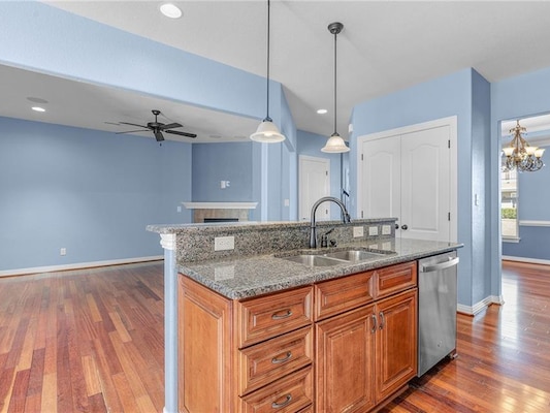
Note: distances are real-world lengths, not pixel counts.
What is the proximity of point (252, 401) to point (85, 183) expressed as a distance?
563cm

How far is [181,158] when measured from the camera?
21.4ft

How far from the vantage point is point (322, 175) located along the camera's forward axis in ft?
22.2

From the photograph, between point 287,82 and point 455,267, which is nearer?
point 455,267

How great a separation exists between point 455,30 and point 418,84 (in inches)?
45.1

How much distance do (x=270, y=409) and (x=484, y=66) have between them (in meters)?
3.89

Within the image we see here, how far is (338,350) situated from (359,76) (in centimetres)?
320

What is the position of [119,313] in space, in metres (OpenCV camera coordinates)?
(-1.69, 1.17, 3.33)

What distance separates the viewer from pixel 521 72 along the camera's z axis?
3300 millimetres

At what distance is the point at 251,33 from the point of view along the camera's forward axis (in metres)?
2.74

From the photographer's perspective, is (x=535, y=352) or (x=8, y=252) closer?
(x=535, y=352)

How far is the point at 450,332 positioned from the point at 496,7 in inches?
101

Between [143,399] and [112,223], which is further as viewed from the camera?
[112,223]

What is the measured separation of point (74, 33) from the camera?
8.39 ft

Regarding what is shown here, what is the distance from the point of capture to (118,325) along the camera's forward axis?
9.87 feet

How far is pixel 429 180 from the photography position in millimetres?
3628

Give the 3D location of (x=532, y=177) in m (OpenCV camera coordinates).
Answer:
(5.09, -0.58, 5.61)

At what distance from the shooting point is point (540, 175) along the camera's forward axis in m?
5.52

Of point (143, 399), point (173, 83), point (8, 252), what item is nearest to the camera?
point (143, 399)

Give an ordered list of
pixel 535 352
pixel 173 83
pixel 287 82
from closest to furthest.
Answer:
pixel 535 352
pixel 173 83
pixel 287 82

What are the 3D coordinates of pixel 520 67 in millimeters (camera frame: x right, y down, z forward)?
(2748, -1550, 3188)

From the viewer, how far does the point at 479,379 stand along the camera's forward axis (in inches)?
77.8

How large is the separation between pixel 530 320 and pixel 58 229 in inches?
270
